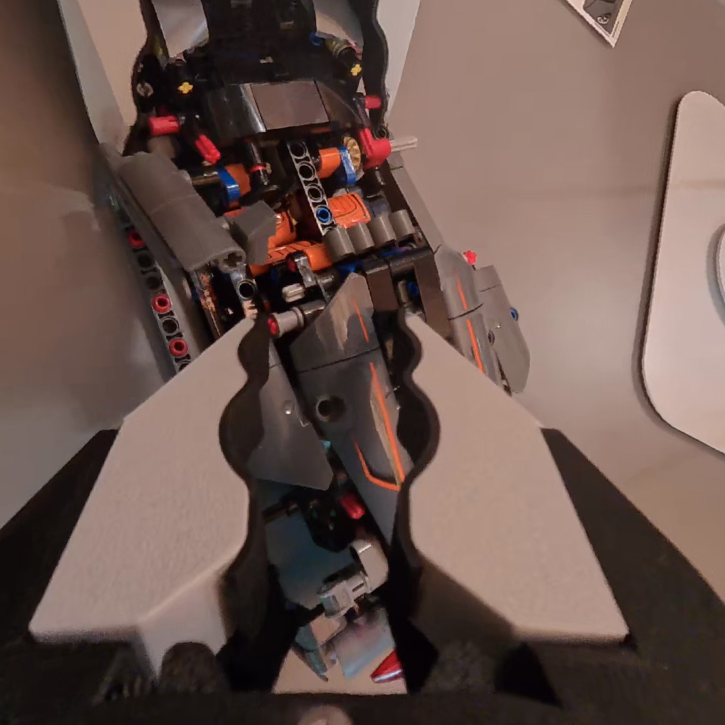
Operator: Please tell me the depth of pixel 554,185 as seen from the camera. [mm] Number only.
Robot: 288
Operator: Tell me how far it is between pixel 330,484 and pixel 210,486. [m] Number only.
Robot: 0.078
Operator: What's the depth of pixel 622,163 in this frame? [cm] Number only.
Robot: 31.6
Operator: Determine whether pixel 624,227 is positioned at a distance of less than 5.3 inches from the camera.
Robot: no
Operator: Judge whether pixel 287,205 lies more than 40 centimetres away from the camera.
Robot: no
